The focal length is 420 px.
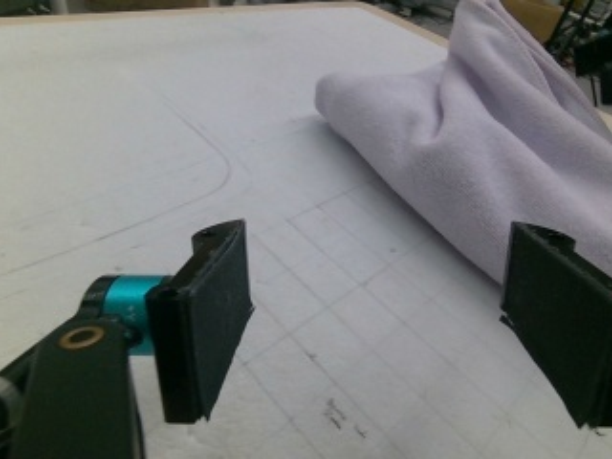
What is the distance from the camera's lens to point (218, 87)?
28.7 centimetres

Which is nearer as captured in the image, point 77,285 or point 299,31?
point 77,285

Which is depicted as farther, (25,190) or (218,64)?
(218,64)

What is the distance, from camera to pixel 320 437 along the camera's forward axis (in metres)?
0.127

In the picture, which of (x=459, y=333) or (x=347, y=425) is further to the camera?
(x=459, y=333)

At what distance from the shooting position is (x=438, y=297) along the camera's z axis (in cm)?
17.6

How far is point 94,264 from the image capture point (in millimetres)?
163

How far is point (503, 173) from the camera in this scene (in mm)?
187

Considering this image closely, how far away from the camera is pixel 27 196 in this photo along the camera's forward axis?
185 mm

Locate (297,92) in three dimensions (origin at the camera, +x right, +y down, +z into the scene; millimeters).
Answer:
(-6, -99, 301)

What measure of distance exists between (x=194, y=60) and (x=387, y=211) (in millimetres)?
195

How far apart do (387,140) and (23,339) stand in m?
0.173

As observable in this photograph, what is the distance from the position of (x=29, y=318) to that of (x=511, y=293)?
0.487 feet

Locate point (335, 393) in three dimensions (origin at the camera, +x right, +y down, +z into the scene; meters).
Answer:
(0.010, 0.055, 0.138)

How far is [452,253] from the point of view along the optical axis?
19.8cm

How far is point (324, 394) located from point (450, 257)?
0.095m

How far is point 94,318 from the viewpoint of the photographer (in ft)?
0.257

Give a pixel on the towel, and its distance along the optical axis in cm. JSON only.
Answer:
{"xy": [515, 163], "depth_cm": 18.6}
